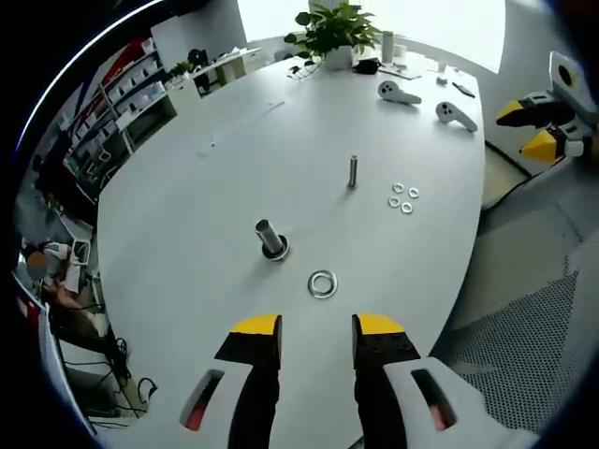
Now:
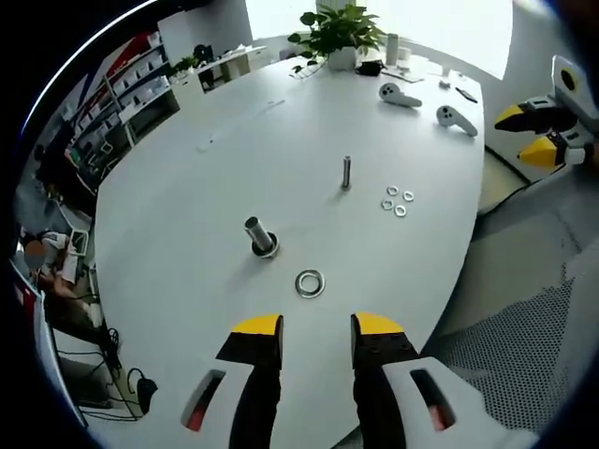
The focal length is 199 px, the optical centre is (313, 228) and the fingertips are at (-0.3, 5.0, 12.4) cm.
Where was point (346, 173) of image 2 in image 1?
[353, 172]
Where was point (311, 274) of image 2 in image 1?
[324, 274]
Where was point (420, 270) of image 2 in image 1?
[428, 267]
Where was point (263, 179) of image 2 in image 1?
[268, 181]
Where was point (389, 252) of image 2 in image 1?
[398, 249]
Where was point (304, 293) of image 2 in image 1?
[317, 293]
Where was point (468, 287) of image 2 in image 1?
[475, 283]
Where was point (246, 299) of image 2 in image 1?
[257, 302]
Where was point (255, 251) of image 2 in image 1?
[266, 253]
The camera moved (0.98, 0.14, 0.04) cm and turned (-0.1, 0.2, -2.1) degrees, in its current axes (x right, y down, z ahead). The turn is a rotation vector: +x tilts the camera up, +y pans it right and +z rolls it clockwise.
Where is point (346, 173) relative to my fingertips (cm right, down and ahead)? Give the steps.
Match in image 1: (353, 172)
Lens distortion: small
With the camera's turn undone = (353, 172) rotated by (0.1, -0.2, 2.1) degrees = (354, 173)
Parallax in x = 354 − 346 = 8 px, too small to triangulate
Depth by eye ≈ 26.6 cm
Right of the camera ≈ 4.6 cm
Down from the camera ≈ -7.6 cm
From the fingertips = (right, down, depth) − fingertips = (4.6, -7.6, 26.6) − (-0.3, 5.0, 12.4) = (4.9, -12.6, 14.2) cm
Is that point where the fingertips would close? no
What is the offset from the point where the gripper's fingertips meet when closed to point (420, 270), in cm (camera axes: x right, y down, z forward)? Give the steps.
Match in image 1: (428, 267)
Lens distortion: too large to triangulate
Depth by eye ≈ 22.0 cm
Right of the camera ≈ 13.5 cm
Down from the camera ≈ 5.4 cm
From the fingertips = (right, down, depth) − fingertips = (13.5, 5.4, 22.0) − (-0.3, 5.0, 12.4) = (13.8, 0.4, 9.6) cm
Is that point where the fingertips would close? no
